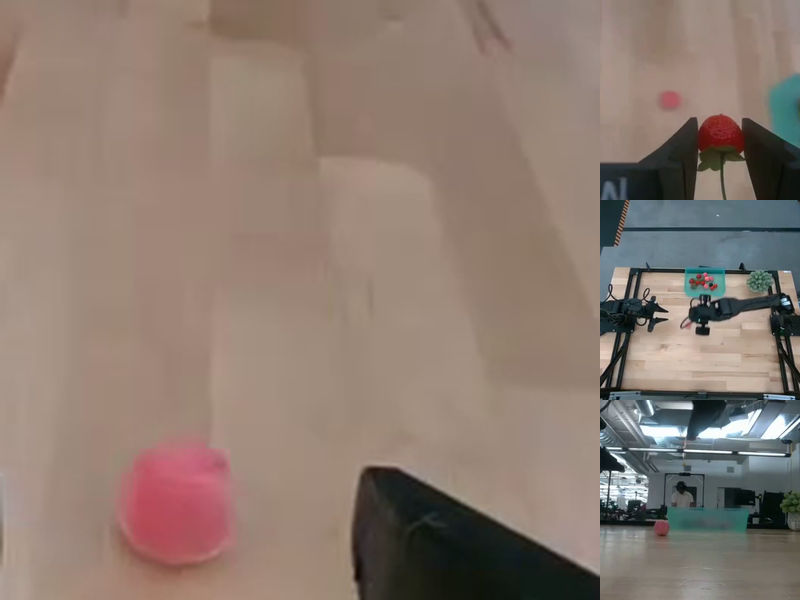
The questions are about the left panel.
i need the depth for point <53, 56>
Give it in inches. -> I'd estimate 18.2 in.
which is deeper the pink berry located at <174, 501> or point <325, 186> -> Point <325, 186>, it's more distant.
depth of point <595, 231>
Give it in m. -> Approximately 0.433 m.
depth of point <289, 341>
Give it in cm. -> It's about 34.4 cm away.
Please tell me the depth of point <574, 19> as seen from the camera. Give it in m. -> I'd estimate 0.598 m.
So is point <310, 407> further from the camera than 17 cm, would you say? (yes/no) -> Yes.
